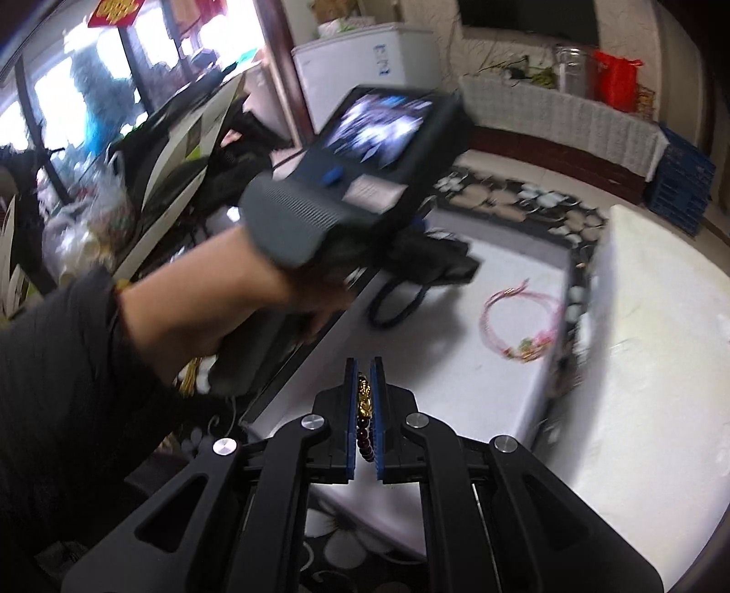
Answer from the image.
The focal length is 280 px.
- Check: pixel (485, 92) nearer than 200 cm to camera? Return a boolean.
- true
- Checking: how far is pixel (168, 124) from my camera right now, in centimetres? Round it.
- Pixel (168, 124) sits about 74 cm away.
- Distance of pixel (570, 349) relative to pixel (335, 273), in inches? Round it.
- The distance is about 7 in.
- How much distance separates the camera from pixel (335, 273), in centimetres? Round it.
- Its depth is about 12 cm.
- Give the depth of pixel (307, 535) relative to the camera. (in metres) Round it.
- 0.14 m.
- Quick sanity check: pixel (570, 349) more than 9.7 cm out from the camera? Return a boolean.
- true
